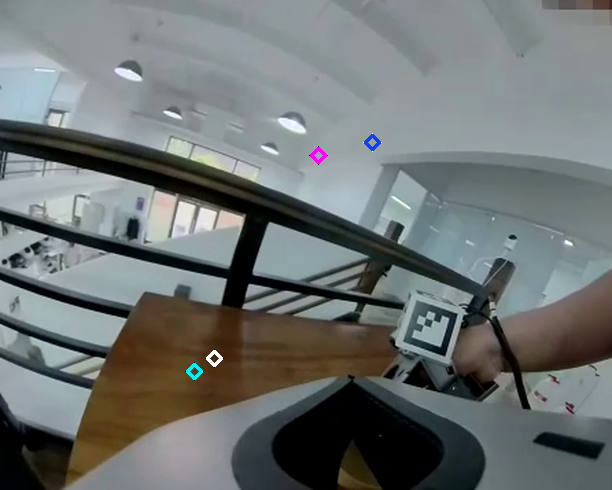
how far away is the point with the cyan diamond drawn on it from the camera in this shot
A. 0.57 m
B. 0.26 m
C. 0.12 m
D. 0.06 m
B
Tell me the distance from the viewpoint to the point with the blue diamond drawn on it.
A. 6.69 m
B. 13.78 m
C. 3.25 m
C
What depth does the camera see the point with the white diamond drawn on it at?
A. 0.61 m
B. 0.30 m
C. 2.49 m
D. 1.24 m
B
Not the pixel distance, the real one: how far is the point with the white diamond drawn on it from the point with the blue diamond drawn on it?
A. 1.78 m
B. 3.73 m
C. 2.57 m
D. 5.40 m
B
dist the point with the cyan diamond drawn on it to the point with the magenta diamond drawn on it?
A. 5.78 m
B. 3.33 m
A
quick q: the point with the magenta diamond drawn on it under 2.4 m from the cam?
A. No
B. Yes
A
